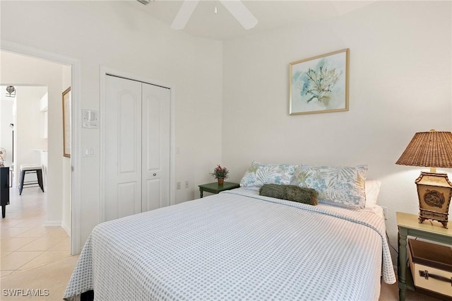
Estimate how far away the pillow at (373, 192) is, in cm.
209.6
